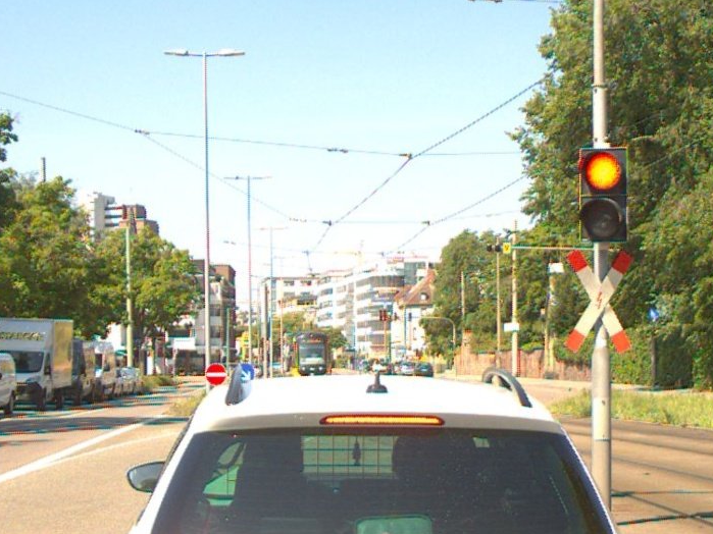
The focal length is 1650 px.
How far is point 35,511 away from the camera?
54.5 ft

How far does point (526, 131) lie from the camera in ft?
208

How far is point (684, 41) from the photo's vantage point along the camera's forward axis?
59.0m

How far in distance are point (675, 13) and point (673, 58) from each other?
122 inches

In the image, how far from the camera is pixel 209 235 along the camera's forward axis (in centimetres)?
4902

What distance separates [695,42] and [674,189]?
6.06 m

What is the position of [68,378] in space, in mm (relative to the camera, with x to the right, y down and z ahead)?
(-10914, 4040, 62410)

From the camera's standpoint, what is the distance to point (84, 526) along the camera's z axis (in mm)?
15161

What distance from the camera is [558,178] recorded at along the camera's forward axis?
59.3m

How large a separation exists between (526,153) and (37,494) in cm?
4687

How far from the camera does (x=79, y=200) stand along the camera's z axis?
74.0 metres

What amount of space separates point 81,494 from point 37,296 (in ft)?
153

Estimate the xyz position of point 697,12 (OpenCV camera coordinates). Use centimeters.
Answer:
(1137, -808, 5557)

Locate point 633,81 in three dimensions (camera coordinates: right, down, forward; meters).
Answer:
(9.19, -5.86, 55.05)

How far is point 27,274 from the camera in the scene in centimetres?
6399

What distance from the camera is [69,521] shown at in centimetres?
1563
